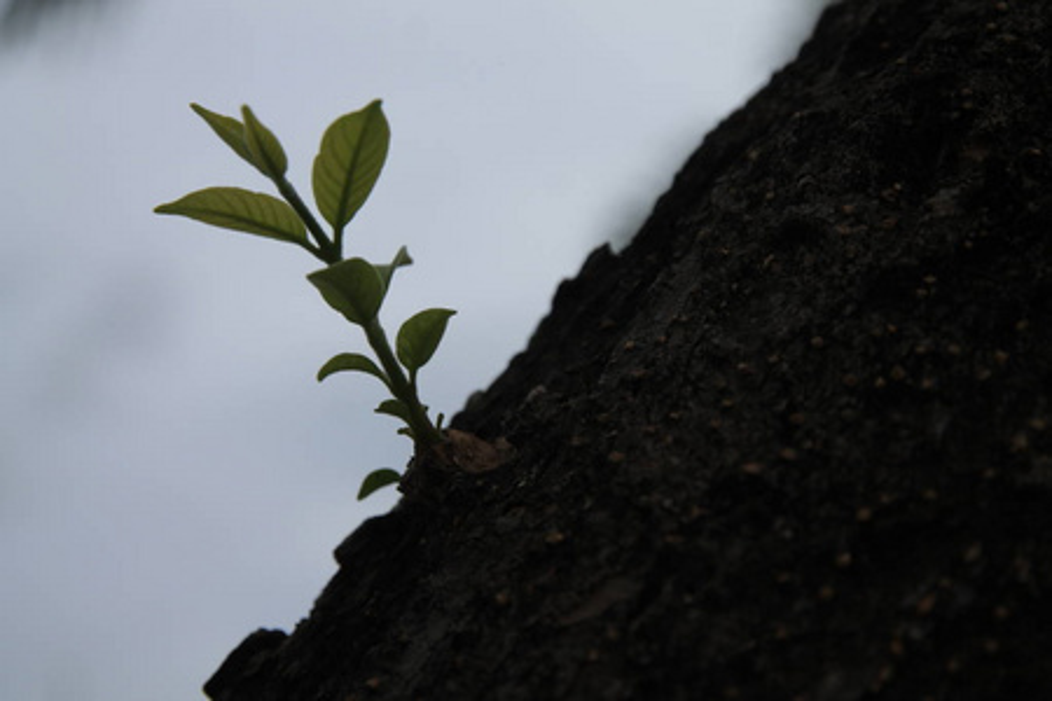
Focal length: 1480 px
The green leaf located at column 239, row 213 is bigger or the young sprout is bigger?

The young sprout comes out bigger.

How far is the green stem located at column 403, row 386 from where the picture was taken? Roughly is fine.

I'd say 40 cm.

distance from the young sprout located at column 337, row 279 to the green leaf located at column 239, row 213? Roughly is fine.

My estimate is 3 cm.

